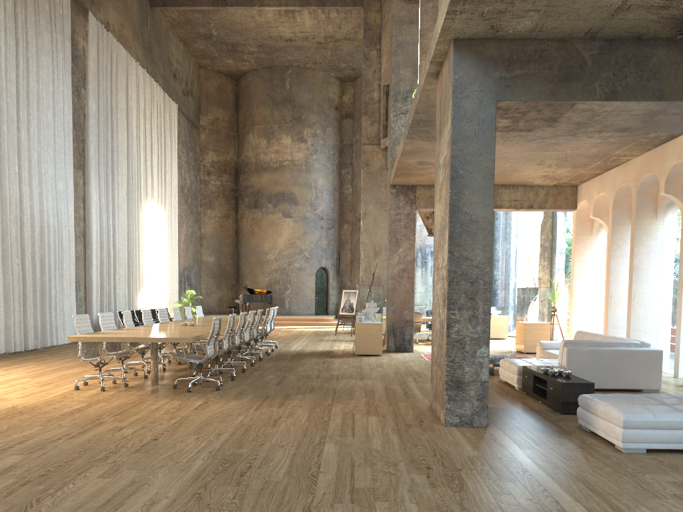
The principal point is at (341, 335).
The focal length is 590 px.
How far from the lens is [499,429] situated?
5.91 metres

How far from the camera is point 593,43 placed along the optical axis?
18.8 feet

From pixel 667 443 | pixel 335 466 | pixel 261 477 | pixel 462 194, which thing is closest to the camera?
pixel 261 477

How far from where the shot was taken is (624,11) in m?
5.16

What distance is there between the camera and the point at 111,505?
3683 millimetres

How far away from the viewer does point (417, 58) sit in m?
13.2

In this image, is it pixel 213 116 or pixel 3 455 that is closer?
pixel 3 455

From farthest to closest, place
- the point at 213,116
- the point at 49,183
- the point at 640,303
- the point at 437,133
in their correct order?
1. the point at 213,116
2. the point at 49,183
3. the point at 640,303
4. the point at 437,133

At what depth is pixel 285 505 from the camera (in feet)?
12.2

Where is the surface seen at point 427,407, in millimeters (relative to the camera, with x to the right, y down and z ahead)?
(1037, 862, 7040)

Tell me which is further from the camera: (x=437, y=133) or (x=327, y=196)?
(x=327, y=196)

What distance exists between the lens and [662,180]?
31.6 feet

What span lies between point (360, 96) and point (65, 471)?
26.4 metres

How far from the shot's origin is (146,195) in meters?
19.7

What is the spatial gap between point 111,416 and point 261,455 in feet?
7.65

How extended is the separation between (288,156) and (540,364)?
20815 mm

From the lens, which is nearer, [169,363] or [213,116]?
[169,363]

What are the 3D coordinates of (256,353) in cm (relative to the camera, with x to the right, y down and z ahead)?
(-171, 36, 1175)

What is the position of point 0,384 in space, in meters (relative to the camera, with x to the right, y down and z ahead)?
(-4.90, 0.71, 8.42)

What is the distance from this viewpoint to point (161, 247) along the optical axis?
2120cm

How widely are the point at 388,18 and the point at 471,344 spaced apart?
17.1m

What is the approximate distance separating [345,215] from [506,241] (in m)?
8.24

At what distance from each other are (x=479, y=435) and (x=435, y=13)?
14362 mm
